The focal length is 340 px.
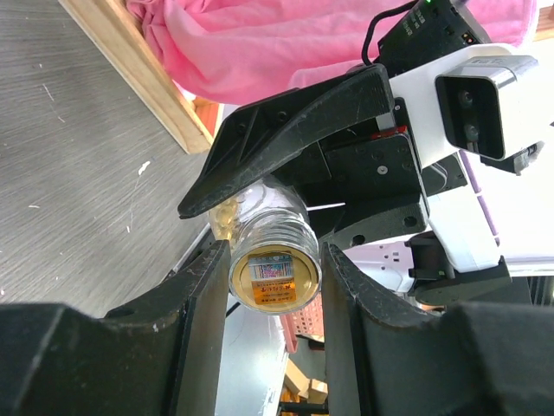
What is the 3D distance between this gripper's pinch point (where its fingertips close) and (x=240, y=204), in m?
0.036

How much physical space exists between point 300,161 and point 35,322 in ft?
0.631

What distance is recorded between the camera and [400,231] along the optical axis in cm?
20.2

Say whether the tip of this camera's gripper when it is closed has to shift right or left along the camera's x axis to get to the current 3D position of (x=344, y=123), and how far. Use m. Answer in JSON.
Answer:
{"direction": "right", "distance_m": 0.036}

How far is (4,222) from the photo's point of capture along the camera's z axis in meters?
0.278

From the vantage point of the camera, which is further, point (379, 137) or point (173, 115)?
point (173, 115)

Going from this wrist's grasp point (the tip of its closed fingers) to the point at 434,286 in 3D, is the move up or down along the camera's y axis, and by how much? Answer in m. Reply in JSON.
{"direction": "down", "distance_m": 0.086}

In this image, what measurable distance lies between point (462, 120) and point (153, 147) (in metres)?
0.418

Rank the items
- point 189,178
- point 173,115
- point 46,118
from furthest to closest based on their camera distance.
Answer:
point 189,178, point 173,115, point 46,118

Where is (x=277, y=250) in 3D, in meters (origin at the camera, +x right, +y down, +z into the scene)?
(0.000, 0.017, 0.135)

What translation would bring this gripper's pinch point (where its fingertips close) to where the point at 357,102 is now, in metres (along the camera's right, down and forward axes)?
(0.042, -0.069, 0.016)

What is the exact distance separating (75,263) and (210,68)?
28.7cm

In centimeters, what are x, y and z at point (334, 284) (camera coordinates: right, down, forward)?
(1.6, 2.1, 9.4)

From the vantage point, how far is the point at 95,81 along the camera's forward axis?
387 mm

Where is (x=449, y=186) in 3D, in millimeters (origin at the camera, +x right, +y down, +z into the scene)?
(151, -20, 295)

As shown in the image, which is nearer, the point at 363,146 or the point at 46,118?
the point at 363,146

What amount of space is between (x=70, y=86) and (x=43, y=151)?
8.3 centimetres

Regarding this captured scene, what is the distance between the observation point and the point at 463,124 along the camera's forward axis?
0.565 ft

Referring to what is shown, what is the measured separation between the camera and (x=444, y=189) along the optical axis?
0.294 metres

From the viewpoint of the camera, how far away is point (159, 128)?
1.652ft

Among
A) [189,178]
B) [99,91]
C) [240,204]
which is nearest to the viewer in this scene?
[240,204]

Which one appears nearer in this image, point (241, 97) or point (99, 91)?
point (99, 91)

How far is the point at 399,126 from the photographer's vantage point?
0.191 meters

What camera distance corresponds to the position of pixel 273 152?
171 millimetres

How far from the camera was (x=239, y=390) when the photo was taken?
9.2cm

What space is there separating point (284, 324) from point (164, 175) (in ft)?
2.169

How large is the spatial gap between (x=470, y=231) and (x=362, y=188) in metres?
0.232
